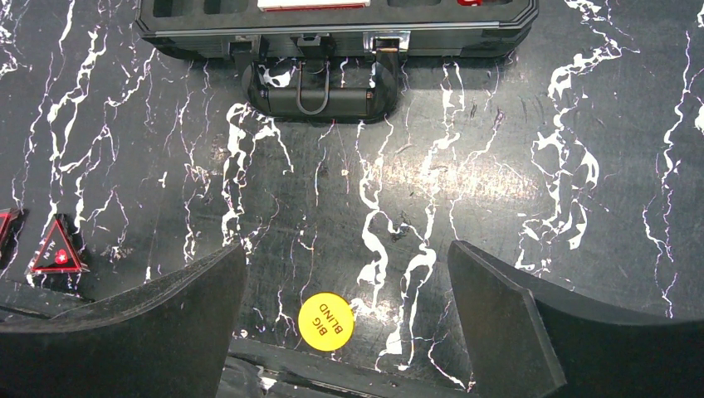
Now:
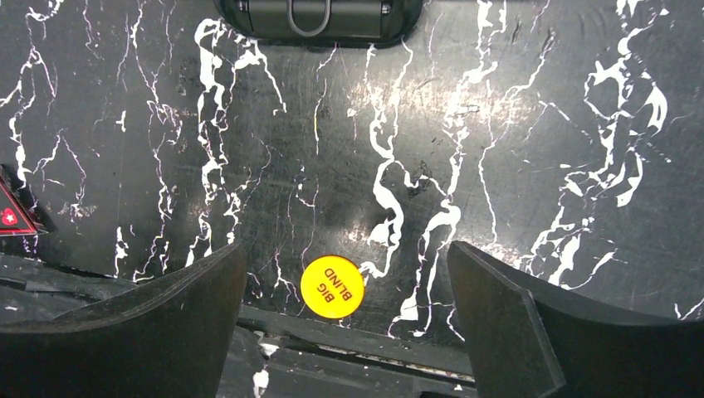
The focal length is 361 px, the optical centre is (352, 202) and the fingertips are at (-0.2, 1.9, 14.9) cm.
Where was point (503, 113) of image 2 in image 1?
[467, 172]
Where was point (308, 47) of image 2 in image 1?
[312, 123]
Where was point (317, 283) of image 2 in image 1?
[312, 317]
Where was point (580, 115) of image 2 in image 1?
[530, 173]
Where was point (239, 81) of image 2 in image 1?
[258, 149]
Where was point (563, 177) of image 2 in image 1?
[520, 224]
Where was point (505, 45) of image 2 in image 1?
[465, 120]
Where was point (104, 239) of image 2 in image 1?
[134, 277]
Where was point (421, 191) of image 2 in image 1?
[402, 236]
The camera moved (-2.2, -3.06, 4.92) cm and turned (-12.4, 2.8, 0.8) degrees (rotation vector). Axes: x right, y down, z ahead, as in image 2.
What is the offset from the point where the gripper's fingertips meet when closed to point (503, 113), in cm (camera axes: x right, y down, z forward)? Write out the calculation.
Match in image 1: (467, 172)
Lens distortion: small
Corrected for the turn = (467, 172) rotated by (12.4, -2.8, -0.8) degrees = (451, 90)
Shift in x = 451 - 503 = -52 px
Pixels from centre = 451 - 352 = 99 px
Depth = (focal length · move right - pixels from centre · move ahead) / shift = (361 · (-2.2) - 99 · 4.92) / (-52) = (-794.2 - 487.08) / (-52) = -1281.28 / (-52) = 24.6 cm
Right of the camera ≈ 10.4 cm
Down from the camera ≈ -6.2 cm
Offset = (right, down, depth) - fingertips = (10.4, -6.2, 24.6) - (-0.2, 1.9, 14.9) = (10.6, -8.1, 9.7) cm
If I closed now, would that point be between the fingertips? no
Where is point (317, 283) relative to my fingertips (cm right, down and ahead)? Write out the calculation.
Match in image 1: (312, 317)
Lens distortion: small
Corrected for the turn = (312, 317) rotated by (12.4, -2.8, -0.8) degrees = (297, 236)
Shift in y = 236 - 283 = -47 px
Pixels from centre = 236 - 202 = 34 px
Depth = (focal length · move down - pixels from centre · move ahead) / shift = (361 · (-3.06) - 34 · 4.92) / (-47) = (-1104.66 - 167.28) / (-47) = -1271.94 / (-47) = 27.1 cm
Right of the camera = (x - centre x) · depth / focal length = (317 - 352) · 27.1 / 361 = -2.6 cm
Down from the camera = (y - centre y) · depth / focal length = (283 - 202) · 27.1 / 361 = 6.1 cm
Offset = (right, down, depth) - fingertips = (-2.6, 6.1, 27.1) - (-0.2, 1.9, 14.9) = (-2.4, 4.2, 12.2) cm
If I closed now, would that point be between the fingertips? no
